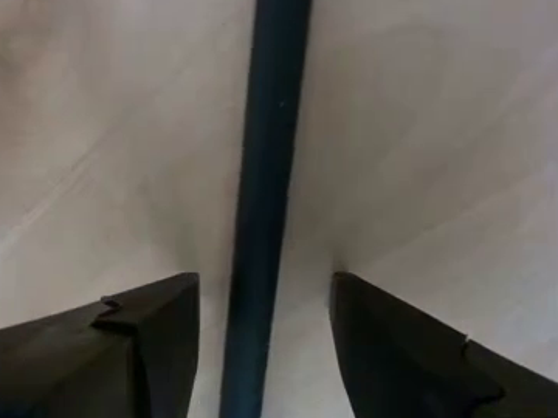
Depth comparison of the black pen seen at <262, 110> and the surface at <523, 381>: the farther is the black pen seen at <262, 110>.
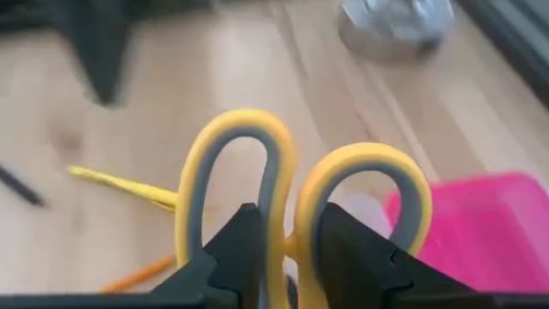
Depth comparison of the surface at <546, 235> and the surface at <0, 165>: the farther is the surface at <0, 165>.
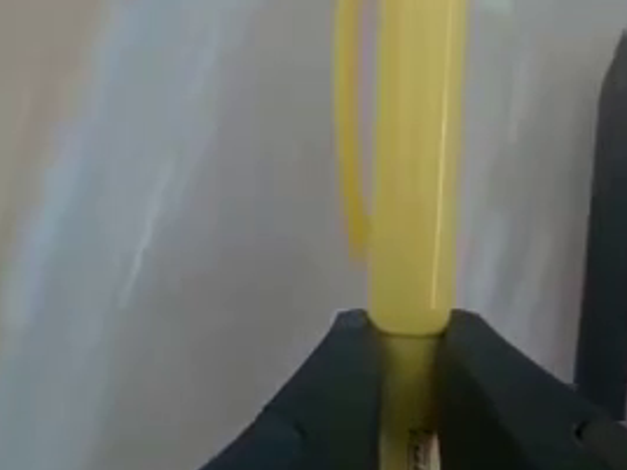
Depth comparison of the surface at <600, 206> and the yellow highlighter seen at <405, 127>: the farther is the surface at <600, 206>.
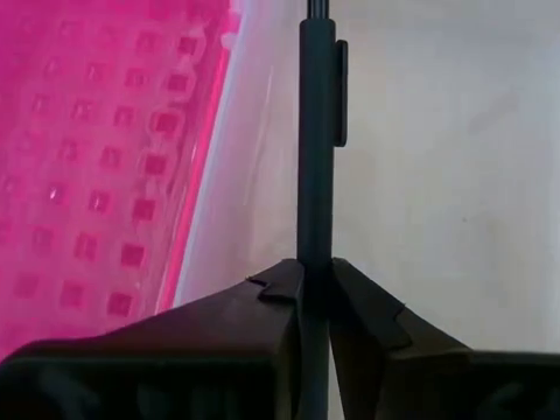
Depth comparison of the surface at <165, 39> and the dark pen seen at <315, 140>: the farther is the surface at <165, 39>.
